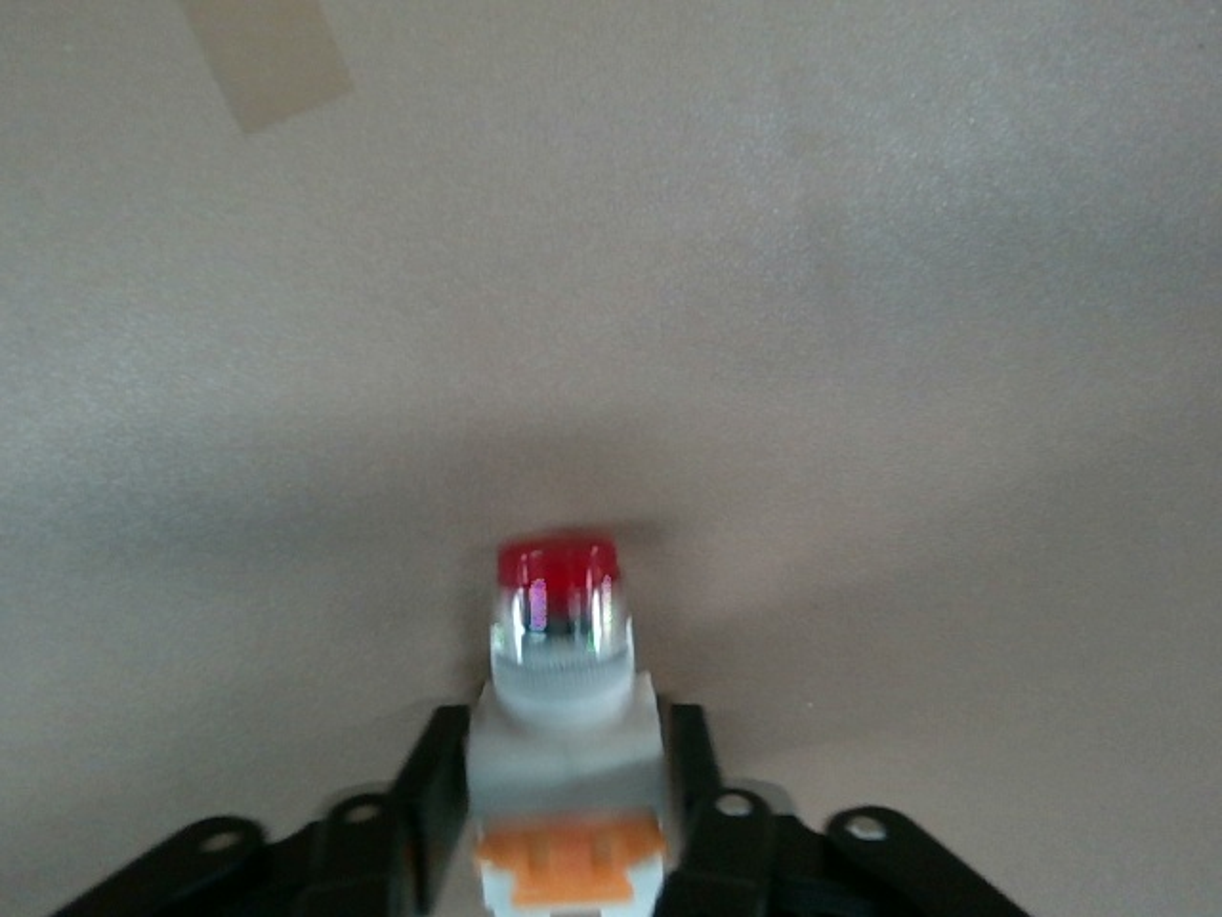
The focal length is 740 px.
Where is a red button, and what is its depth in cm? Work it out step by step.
Pixel: (558, 652)
Edges: (491, 627), (631, 627)
Apparent span = 631 - 491 = 140 px
Real span ~ 2.7 cm
Distance = focal length * real span / apparent span = 740 * 2.7 / 140 = 14.3 cm
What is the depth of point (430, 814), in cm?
12.8
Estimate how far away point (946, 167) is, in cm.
14.5
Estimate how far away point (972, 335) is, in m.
0.151
